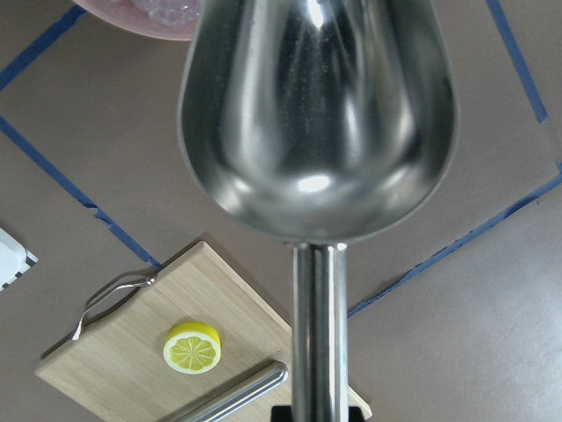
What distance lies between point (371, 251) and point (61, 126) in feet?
1.063

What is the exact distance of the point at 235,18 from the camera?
123 millimetres

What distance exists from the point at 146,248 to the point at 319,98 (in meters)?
0.337

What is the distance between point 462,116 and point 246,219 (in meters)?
0.329

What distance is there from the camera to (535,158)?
41.5cm

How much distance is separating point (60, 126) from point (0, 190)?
0.086m

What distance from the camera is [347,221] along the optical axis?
0.121m

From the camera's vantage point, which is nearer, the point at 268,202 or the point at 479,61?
the point at 268,202

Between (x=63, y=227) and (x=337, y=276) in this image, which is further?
(x=63, y=227)

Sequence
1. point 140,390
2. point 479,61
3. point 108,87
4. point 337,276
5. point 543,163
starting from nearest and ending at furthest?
1. point 337,276
2. point 108,87
3. point 479,61
4. point 543,163
5. point 140,390

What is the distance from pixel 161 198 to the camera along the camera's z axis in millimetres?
390

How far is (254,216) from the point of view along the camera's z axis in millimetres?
129

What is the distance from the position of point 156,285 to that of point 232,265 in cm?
7.8

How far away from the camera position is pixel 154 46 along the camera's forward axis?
13.12 inches

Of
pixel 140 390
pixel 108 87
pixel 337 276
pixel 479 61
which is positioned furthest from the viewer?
pixel 140 390

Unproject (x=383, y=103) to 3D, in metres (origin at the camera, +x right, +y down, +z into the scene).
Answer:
(0.030, -0.032, 0.121)

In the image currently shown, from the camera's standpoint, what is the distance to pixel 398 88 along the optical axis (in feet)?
0.407

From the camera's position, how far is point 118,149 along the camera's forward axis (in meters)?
0.365

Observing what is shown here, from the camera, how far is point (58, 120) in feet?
1.146

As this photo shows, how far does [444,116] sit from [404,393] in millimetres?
500

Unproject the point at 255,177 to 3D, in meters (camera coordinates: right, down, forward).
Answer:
(-0.008, -0.010, 0.122)

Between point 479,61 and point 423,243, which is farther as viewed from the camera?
point 423,243

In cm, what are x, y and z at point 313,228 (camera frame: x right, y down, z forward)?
(0.9, 0.5, 12.0)
